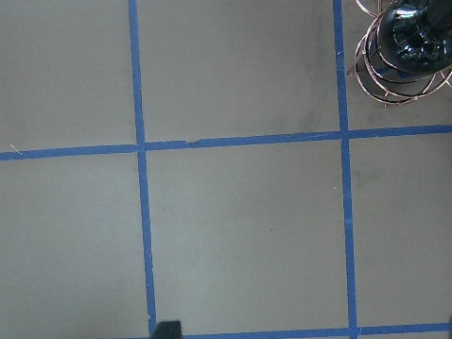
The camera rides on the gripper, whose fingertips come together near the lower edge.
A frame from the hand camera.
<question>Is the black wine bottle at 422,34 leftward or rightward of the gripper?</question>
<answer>Right.</answer>
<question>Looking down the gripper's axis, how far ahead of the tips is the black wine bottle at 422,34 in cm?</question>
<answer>About 19.2 centimeters.</answer>
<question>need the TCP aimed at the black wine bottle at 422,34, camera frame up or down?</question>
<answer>Up.</answer>
